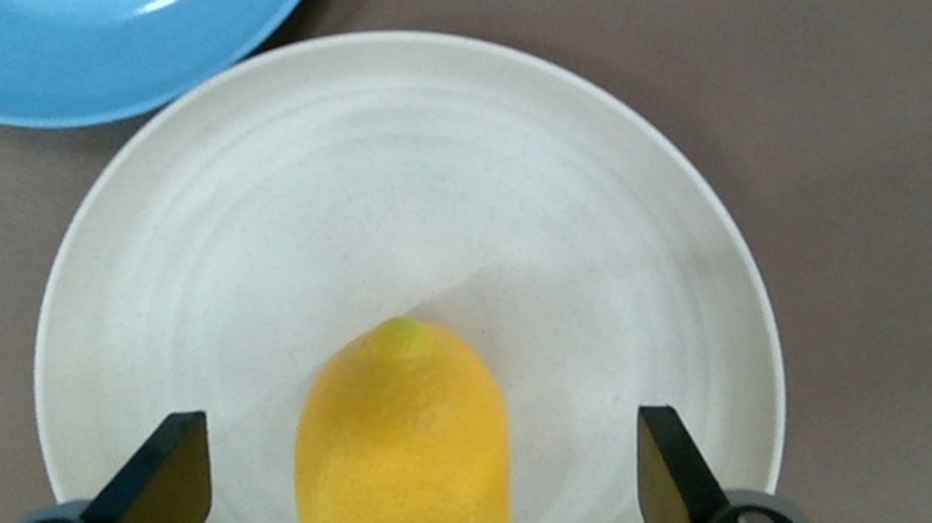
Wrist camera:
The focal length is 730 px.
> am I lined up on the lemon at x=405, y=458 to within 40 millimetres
yes
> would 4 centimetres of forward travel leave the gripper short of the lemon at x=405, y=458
no
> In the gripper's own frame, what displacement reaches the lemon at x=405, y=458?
6 millimetres left, then 20 millimetres down, then 20 millimetres forward
